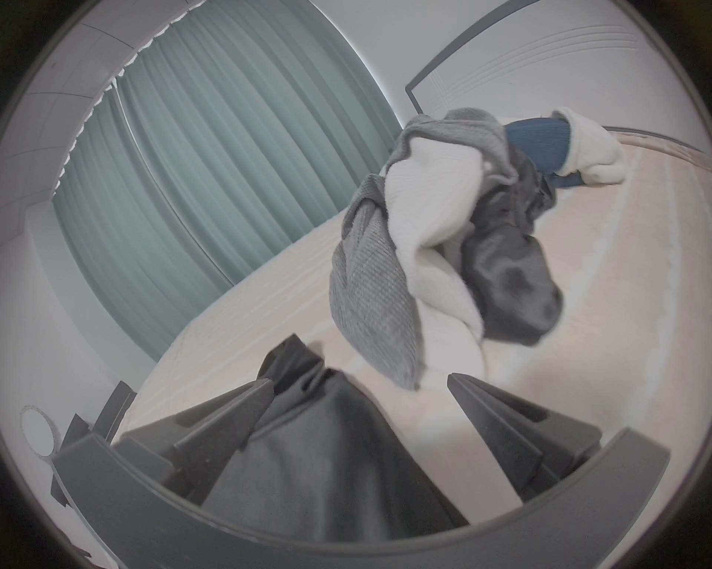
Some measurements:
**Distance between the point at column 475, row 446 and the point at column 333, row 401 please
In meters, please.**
Roughly 0.090 m

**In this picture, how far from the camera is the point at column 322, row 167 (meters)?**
Roughly 1.165 m

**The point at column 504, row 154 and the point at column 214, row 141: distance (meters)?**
Roughly 1.612 m

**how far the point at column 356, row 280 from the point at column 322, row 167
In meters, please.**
Roughly 1.319 m

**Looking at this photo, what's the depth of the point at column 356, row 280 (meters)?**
Roughly 0.134 m

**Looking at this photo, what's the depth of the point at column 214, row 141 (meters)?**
Roughly 0.921 m

